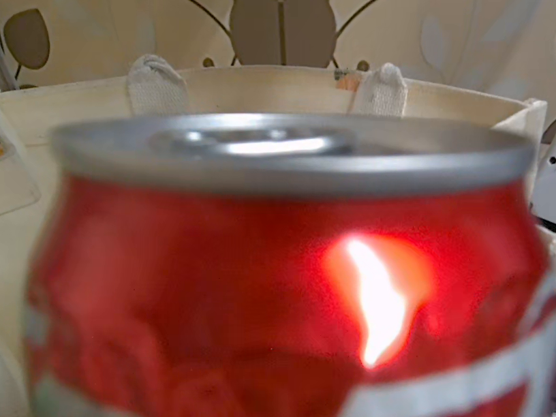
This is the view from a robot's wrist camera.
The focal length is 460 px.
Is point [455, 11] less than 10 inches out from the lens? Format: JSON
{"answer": false}
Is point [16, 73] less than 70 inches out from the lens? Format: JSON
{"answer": true}
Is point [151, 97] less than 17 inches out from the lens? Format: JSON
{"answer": true}
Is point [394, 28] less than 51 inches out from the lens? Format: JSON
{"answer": true}
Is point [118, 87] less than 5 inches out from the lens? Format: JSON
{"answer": false}
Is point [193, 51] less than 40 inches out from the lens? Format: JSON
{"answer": true}
